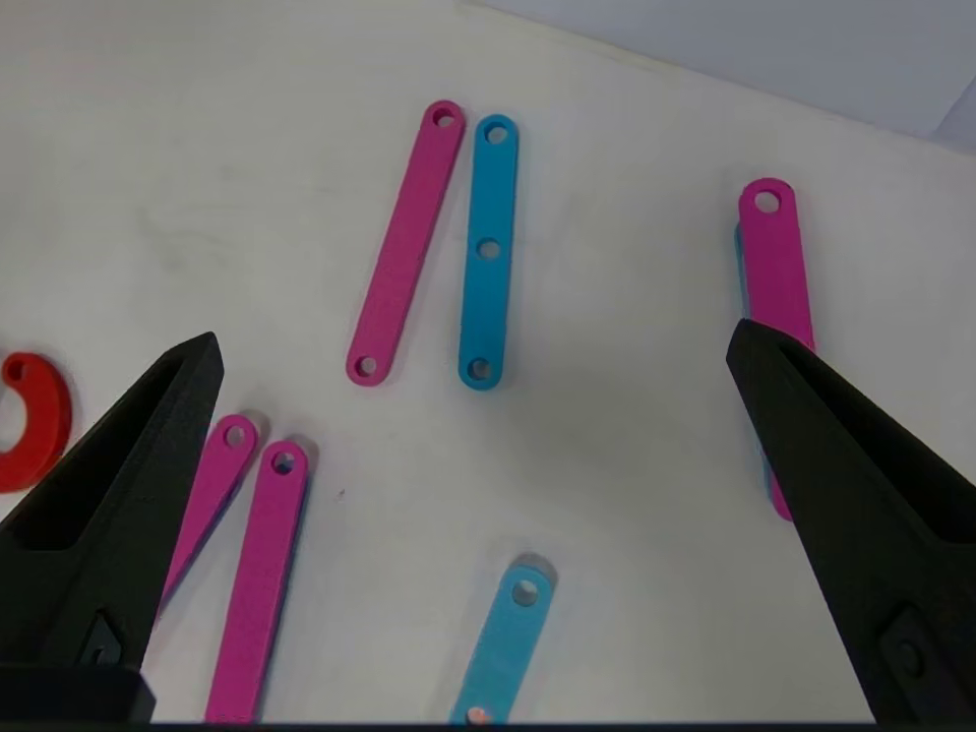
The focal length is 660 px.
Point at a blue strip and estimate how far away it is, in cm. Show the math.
Location: (485, 303)
Endpoints: (479, 390), (499, 115)
Apparent span = sqrt((499 - 479)^2 + (390 - 115)^2) = 276 px
Actual span: about 11.8 cm
Distance from the camera = focal length * actual span / apparent span = 660 * 11.8 / 276 = 28.2 cm
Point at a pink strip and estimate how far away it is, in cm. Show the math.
Location: (417, 206)
Endpoints: (361, 385), (450, 101)
Apparent span = sqrt((450 - 361)^2 + (385 - 101)^2) = 298 px
Actual span: about 12.8 cm
Distance from the camera = focal length * actual span / apparent span = 660 * 12.8 / 298 = 28.3 cm
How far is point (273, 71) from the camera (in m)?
0.315
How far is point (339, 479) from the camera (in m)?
0.281
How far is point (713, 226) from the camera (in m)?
0.269
